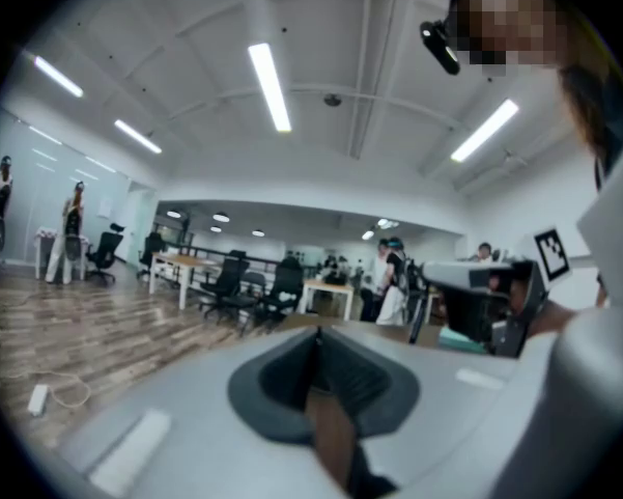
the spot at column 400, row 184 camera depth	2.80 m
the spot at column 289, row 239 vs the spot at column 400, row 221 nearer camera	The spot at column 400, row 221
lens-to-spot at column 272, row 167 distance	3.09 m
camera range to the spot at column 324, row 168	2.97 m
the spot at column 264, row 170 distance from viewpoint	3.09 m
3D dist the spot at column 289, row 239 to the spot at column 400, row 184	3.24 m
